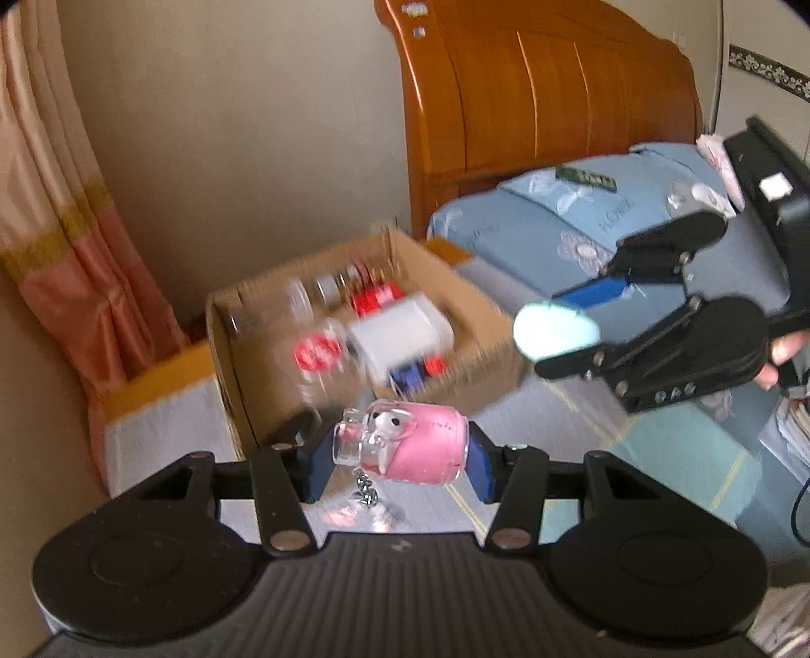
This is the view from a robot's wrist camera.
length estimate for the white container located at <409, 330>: 89 mm
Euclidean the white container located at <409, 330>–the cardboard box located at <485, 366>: 85 mm
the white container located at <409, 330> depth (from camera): 350 mm
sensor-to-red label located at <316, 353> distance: 336 mm
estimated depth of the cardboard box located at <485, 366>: 299 mm
